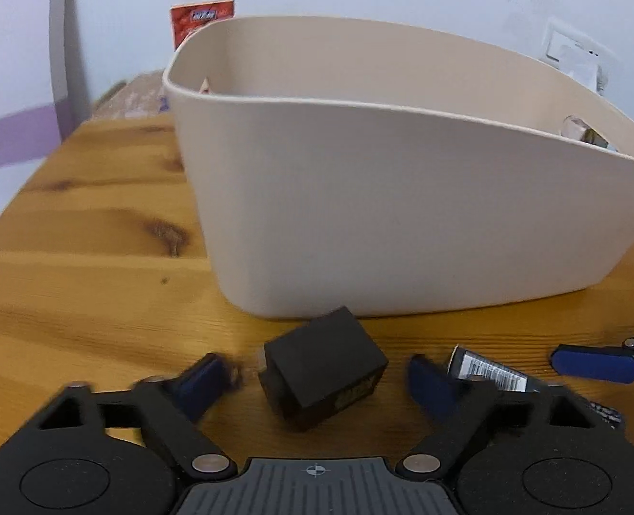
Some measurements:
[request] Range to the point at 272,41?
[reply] The point at 272,41 sits about 23.1 centimeters away.
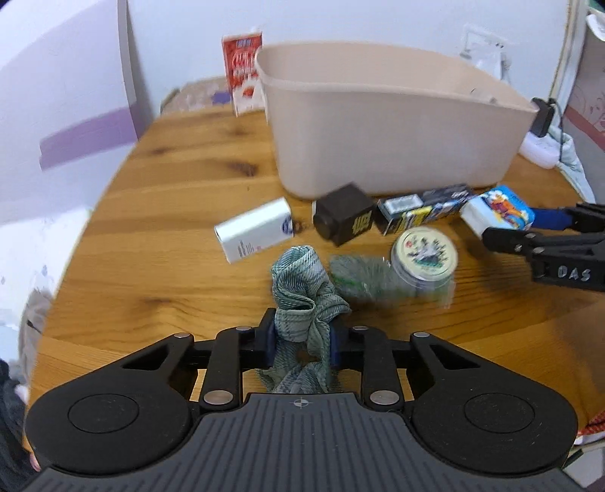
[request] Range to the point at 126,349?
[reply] The point at 126,349 sits about 17.6 centimeters away.
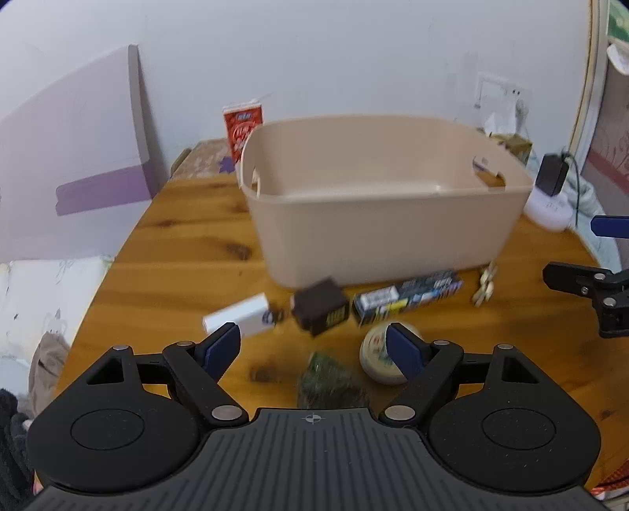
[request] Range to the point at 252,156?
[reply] The point at 252,156 sits about 31.0 centimeters away.
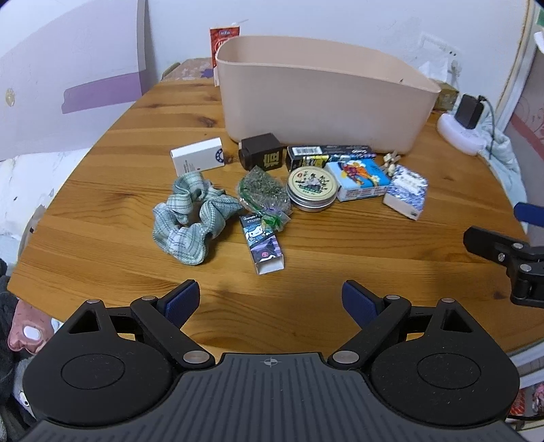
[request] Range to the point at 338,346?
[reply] The point at 338,346 sits about 17.7 centimeters away.
